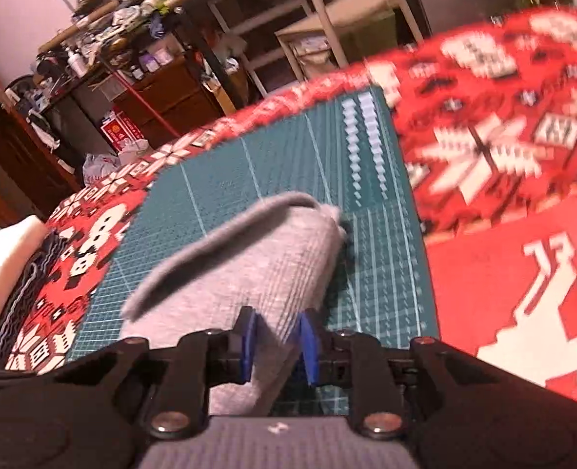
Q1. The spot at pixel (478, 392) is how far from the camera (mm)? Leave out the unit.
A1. 60

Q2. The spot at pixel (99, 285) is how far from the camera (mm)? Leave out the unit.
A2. 328

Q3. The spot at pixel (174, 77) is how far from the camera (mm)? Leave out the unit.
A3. 1612

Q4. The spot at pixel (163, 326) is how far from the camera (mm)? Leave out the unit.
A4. 168

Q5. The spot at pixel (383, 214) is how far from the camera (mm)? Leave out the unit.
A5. 222

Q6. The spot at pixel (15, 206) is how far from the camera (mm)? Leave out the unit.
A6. 2406

